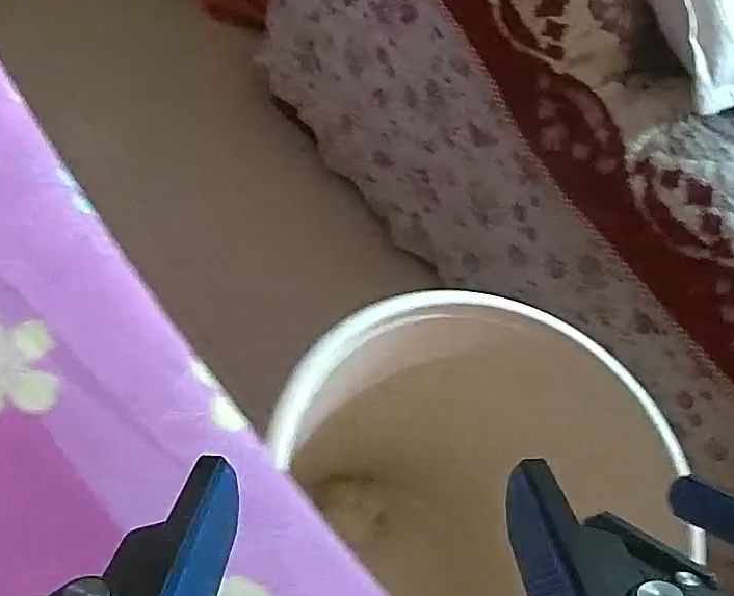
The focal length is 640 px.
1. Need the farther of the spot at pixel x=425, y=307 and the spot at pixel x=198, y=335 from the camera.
spot at pixel x=198, y=335
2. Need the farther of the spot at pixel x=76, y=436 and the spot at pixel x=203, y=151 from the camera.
spot at pixel x=203, y=151
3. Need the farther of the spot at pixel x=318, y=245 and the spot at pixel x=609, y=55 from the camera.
spot at pixel x=318, y=245
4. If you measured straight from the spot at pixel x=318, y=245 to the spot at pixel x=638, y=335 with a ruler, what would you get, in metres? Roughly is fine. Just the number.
0.46
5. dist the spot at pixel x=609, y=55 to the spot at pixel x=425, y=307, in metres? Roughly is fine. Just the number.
0.40
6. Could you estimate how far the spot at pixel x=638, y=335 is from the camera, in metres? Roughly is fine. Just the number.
0.63
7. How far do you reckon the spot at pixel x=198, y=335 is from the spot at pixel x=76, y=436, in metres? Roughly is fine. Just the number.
0.59
